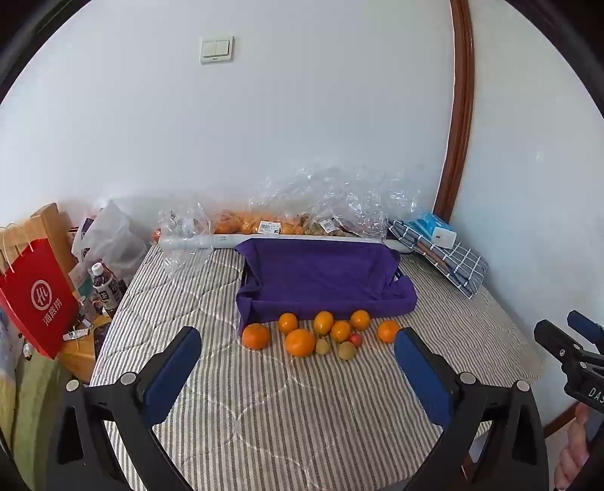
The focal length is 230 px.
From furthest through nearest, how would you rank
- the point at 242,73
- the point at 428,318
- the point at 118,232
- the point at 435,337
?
the point at 118,232, the point at 242,73, the point at 428,318, the point at 435,337

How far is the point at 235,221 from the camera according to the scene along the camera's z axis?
0.610m

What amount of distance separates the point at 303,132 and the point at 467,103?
23.86 inches

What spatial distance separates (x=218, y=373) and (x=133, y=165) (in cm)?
62.1

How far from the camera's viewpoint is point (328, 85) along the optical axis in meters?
0.498

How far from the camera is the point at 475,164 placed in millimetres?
561

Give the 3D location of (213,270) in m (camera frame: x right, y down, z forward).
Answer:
(-0.180, 0.019, 0.473)

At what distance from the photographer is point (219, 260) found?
1.660 ft

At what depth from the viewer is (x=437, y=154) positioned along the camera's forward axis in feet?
2.131

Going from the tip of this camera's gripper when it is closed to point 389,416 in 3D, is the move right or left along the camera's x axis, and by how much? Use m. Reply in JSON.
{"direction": "right", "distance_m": 0.123}

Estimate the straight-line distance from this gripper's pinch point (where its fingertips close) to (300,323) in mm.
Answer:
258

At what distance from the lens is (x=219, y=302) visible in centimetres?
40.0

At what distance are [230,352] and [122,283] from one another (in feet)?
1.409

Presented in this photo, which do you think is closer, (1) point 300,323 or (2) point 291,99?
(1) point 300,323

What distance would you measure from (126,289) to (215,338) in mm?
394

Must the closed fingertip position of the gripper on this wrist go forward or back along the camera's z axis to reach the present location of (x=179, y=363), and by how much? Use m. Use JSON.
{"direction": "back", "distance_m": 0.051}

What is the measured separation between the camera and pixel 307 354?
1.017 ft

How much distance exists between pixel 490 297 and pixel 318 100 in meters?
0.714

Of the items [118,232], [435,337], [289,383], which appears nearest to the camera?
[289,383]

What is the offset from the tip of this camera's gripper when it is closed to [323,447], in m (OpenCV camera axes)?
(0.031, 0.187, 0.080)

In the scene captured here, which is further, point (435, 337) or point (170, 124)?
point (170, 124)

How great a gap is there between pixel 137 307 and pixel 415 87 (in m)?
0.943

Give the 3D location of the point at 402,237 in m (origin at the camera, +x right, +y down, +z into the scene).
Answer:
(0.284, -0.065, 0.582)

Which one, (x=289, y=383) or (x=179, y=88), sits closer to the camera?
(x=289, y=383)

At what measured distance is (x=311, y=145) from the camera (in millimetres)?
590

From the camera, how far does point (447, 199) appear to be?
0.713 metres

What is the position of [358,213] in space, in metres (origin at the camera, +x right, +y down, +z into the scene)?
(0.163, -0.129, 0.601)
